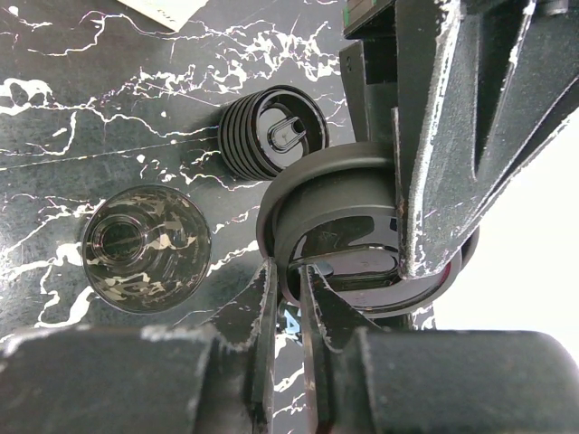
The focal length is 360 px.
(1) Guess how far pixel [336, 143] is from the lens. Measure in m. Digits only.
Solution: 0.488
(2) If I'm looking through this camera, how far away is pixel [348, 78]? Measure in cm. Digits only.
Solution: 13.5
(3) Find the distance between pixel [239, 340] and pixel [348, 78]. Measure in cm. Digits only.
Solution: 10.8
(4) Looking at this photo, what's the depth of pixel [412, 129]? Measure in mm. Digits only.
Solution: 96
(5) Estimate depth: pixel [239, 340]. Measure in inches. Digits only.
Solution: 2.7
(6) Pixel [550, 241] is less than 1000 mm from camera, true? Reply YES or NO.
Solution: YES
